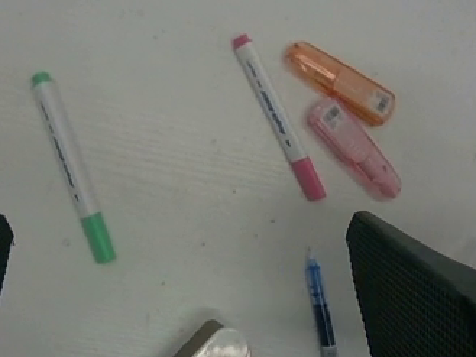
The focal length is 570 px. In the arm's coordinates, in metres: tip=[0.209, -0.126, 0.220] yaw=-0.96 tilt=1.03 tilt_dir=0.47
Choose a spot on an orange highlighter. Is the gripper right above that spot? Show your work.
Orange highlighter: pixel (369, 100)
Going straight down, the gripper lands at: (108, 258)
Error right in the picture ~ 0.175 m
Error up in the picture ~ 0.109 m
Picture right, in the arm's axes = (cos(yaw), sin(yaw)) = (cos(-0.96), sin(-0.96)) = (0.574, -0.819)
Picture up, in the arm's axes = (-sin(yaw), cos(yaw)) = (0.819, 0.574)
Move = error right * picture right + error up * picture up = 0.175 * (0.574, -0.819) + 0.109 * (0.819, 0.574) = (0.190, -0.081) m
Target = tip + move = (0.209, -0.126) + (0.190, -0.081) = (0.399, -0.207) m
Length of the move = sqrt(0.190**2 + (-0.081)**2) = 0.207 m
Lined up (within 0.02 m)? 0.207 >= 0.02, so no
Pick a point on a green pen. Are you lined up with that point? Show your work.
Green pen: pixel (75, 177)
Going straight down, the gripper lands at: (108, 258)
Error right in the picture ~ -0.021 m
Error up in the picture ~ 0.049 m
Picture right, in the arm's axes = (cos(yaw), sin(yaw)) = (cos(-0.96), sin(-0.96)) = (0.574, -0.819)
Picture up, in the arm's axes = (-sin(yaw), cos(yaw)) = (0.819, 0.574)
Move = error right * picture right + error up * picture up = -0.021 * (0.574, -0.819) + 0.049 * (0.819, 0.574) = (0.028, 0.045) m
Target = tip + move = (0.209, -0.126) + (0.028, 0.045) = (0.237, -0.081) m
Length of the move = sqrt(0.028**2 + 0.045**2) = 0.053 m
Lined up (within 0.02 m)? 0.053 >= 0.02, so no
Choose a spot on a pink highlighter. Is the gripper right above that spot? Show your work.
Pink highlighter: pixel (343, 133)
Going straight down, the gripper lands at: (108, 258)
Error right in the picture ~ 0.155 m
Error up in the picture ~ 0.085 m
Picture right, in the arm's axes = (cos(yaw), sin(yaw)) = (cos(-0.96), sin(-0.96)) = (0.574, -0.819)
Picture up, in the arm's axes = (-sin(yaw), cos(yaw)) = (0.819, 0.574)
Move = error right * picture right + error up * picture up = 0.155 * (0.574, -0.819) + 0.085 * (0.819, 0.574) = (0.159, -0.078) m
Target = tip + move = (0.209, -0.126) + (0.159, -0.078) = (0.368, -0.204) m
Length of the move = sqrt(0.159**2 + (-0.078)**2) = 0.177 m
Lined up (within 0.02 m)? 0.177 >= 0.02, so no
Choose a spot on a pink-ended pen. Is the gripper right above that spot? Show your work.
Pink-ended pen: pixel (301, 166)
Going straight down, the gripper lands at: (108, 258)
Error right in the picture ~ 0.128 m
Error up in the picture ~ 0.062 m
Picture right, in the arm's axes = (cos(yaw), sin(yaw)) = (cos(-0.96), sin(-0.96)) = (0.574, -0.819)
Picture up, in the arm's axes = (-sin(yaw), cos(yaw)) = (0.819, 0.574)
Move = error right * picture right + error up * picture up = 0.128 * (0.574, -0.819) + 0.062 * (0.819, 0.574) = (0.124, -0.069) m
Target = tip + move = (0.209, -0.126) + (0.124, -0.069) = (0.333, -0.195) m
Length of the move = sqrt(0.124**2 + (-0.069)**2) = 0.142 m
Lined up (within 0.02 m)? 0.142 >= 0.02, so no
